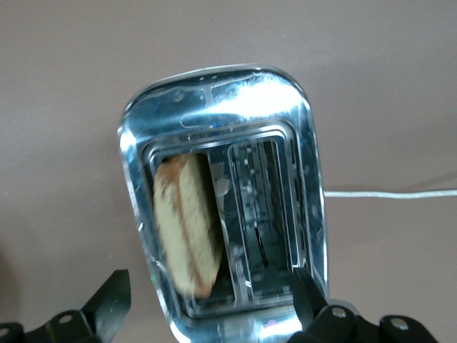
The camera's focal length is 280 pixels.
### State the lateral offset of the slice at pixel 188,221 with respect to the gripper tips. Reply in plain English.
Roughly 1.8 cm to the left for the slice at pixel 188,221.

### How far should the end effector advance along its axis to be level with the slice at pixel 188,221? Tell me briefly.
About 2.9 cm, forward only.

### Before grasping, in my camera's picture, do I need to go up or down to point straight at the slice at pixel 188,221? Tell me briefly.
Up from the camera's view.

